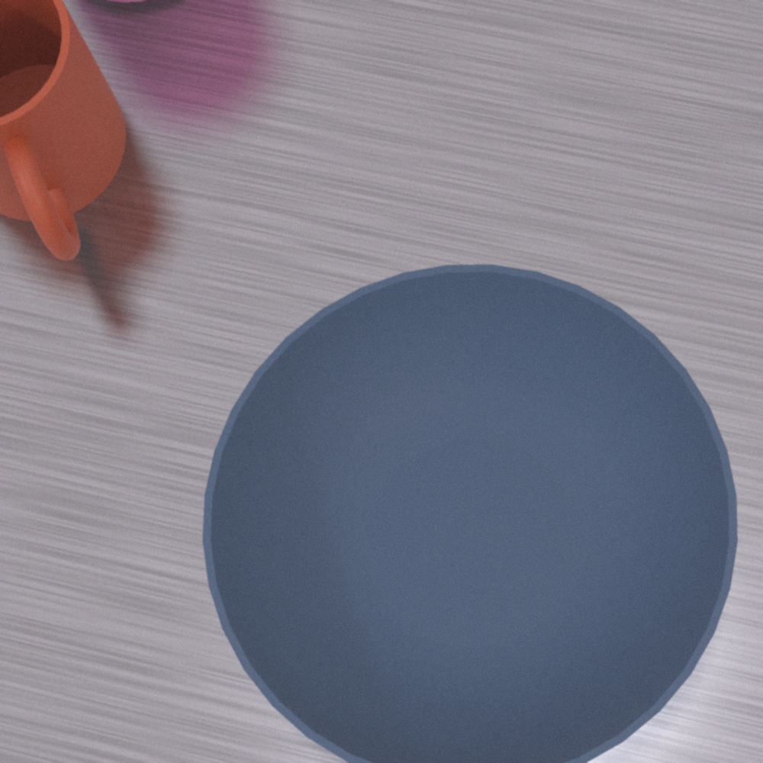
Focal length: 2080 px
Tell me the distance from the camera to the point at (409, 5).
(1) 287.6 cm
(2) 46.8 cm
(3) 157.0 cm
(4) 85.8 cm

(4) 85.8 cm

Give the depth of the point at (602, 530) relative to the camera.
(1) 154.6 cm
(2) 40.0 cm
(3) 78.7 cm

(3) 78.7 cm

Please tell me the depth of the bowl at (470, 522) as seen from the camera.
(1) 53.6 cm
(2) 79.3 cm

(2) 79.3 cm

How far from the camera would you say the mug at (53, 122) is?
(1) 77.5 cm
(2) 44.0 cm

(1) 77.5 cm

